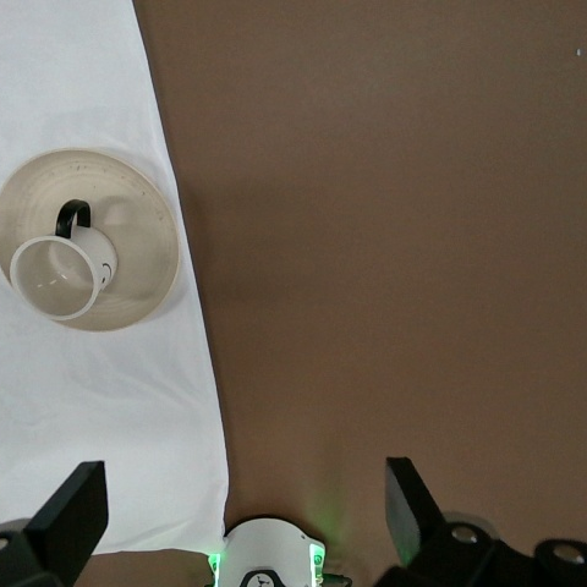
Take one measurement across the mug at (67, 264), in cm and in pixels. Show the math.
Physical size: about 11.7 cm
Edges: (28, 302), (102, 233)
Apparent size = sqrt((102 - 28)^2 + (302 - 233)^2) = 101 px
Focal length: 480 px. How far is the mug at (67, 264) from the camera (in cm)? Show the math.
Distance = focal length * physical size / apparent size = 480 * 11.7 / 101 = 55.6 cm
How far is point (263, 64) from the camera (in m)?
0.508
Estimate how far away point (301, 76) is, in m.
0.512
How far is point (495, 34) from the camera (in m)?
0.497
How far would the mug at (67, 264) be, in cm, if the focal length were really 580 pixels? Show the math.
Distance = focal length * physical size / apparent size = 580 * 11.7 / 101 = 67.2 cm
